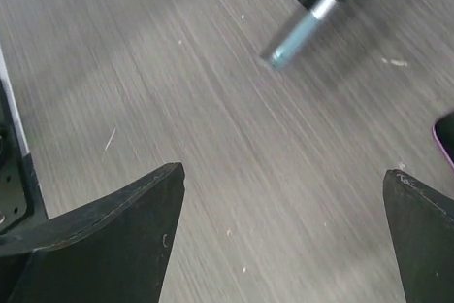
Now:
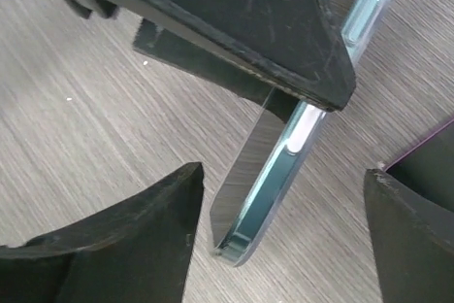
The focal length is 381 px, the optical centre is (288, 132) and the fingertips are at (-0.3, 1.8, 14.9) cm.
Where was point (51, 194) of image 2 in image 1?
[157, 114]
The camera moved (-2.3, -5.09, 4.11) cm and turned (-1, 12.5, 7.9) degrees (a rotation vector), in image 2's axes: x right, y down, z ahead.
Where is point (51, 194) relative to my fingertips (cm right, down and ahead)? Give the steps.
In image 1: (157, 114)
Lens distortion: small
Without the rotation = (157, 114) rotated by (1, -12.5, -7.9) degrees = (53, 131)
Disparity in y = 131 - 194 = -63 px
Pixels from centre = 131 - 132 = -1 px
Depth = (focal length * move down - pixels from centre * move ahead) / disparity = (381 * (-5.09) - (-1) * 4.11) / (-63) = (-1939.29 - (-4.11)) / (-63) = -1935.18 / (-63) = 30.7 cm
Right of the camera ~ -19.3 cm
Down from the camera ~ 5.1 cm
Offset = (right, down, depth) - fingertips = (-19.3, 5.1, 30.7) - (-0.3, 1.8, 14.9) = (-19.0, 3.3, 15.8) cm
Would closing now pinch that exact spot? no
